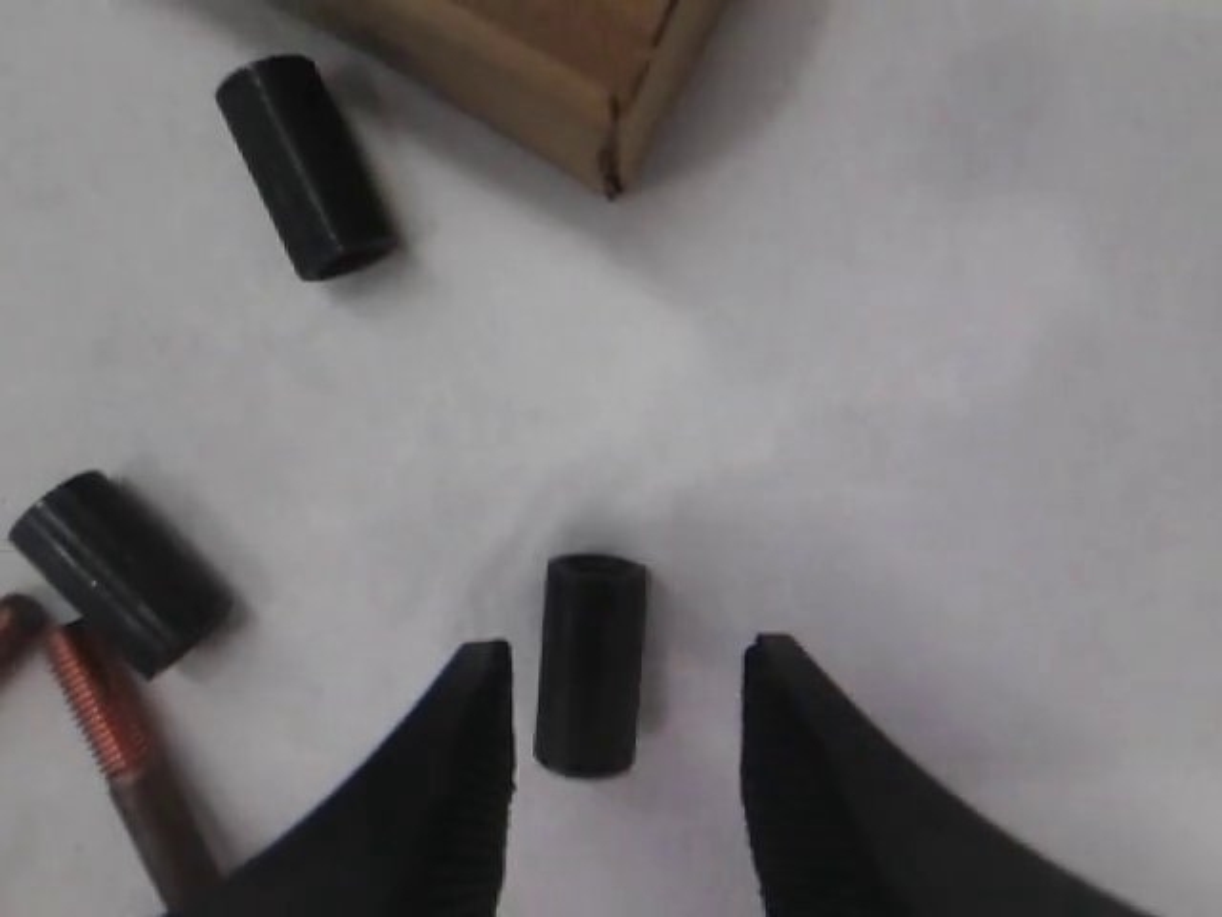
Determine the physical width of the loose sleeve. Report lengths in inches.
0.7 in.

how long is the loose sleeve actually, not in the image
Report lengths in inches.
1.5 in.

